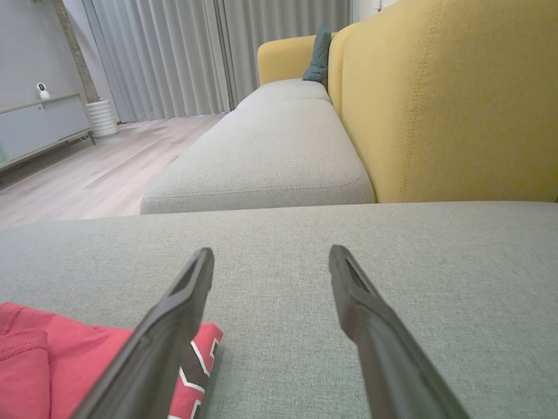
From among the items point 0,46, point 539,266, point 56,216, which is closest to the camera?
point 539,266

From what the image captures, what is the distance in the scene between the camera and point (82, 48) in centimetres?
320.8

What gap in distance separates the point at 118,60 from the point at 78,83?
2.375 ft

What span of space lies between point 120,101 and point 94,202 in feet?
9.363

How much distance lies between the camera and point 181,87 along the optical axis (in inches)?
144.43

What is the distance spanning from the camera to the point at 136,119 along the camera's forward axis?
12.818 ft

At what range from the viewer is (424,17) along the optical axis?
469mm

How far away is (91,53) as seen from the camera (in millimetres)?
3419

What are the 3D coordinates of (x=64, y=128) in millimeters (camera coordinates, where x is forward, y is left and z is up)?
(2543, 1944, 734)

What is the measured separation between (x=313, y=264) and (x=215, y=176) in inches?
17.38

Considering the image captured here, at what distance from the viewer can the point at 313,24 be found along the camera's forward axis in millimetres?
3286

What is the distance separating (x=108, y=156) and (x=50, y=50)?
1478mm

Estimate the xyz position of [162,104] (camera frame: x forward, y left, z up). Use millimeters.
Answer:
(3794, 1530, 1373)

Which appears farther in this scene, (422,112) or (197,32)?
(197,32)

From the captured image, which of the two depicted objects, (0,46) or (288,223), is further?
(0,46)

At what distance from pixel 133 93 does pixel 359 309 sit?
4416 mm

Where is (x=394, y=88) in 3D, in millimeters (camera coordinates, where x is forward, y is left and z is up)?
(541, -209, 218)

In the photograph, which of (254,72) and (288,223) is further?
(254,72)

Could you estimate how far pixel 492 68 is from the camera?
438mm

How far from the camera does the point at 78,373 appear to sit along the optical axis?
0.188 meters

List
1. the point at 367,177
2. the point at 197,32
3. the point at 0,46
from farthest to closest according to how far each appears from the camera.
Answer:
the point at 197,32
the point at 0,46
the point at 367,177

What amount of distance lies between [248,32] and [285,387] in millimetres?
3839

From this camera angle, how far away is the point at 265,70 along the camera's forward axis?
2703mm
